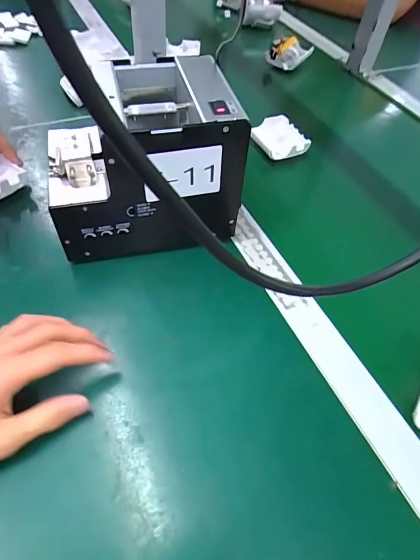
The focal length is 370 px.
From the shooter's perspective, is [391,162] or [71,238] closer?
[71,238]

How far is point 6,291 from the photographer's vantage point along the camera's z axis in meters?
0.46

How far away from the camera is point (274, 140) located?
0.54 metres

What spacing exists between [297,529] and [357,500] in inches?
2.00

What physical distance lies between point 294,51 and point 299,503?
2.354 ft

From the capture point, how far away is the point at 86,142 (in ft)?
1.27

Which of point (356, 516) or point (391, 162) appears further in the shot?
point (391, 162)

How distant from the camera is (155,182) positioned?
0.33 metres

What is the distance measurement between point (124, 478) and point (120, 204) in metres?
0.23

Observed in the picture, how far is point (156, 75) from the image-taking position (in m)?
0.37

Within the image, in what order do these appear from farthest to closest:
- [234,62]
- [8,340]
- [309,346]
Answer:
[234,62] > [309,346] > [8,340]

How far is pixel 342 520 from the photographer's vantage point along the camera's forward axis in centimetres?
27.6

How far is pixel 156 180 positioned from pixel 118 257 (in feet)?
0.35

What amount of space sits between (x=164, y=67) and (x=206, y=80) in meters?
0.05

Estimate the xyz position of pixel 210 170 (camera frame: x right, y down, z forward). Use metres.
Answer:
(0.001, -0.099, 0.332)

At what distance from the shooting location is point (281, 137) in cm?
54.1

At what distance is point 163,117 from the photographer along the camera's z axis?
352 mm

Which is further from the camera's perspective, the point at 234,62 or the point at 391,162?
the point at 234,62

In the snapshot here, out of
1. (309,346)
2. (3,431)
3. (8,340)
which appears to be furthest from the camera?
(309,346)

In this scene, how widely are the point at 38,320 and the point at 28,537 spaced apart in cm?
15.5

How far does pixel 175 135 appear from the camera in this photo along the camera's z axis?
0.989 feet

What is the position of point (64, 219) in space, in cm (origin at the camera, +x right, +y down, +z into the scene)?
(-13.3, -5.6, 33.6)

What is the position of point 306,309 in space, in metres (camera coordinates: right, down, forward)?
(0.098, 0.031, 0.376)
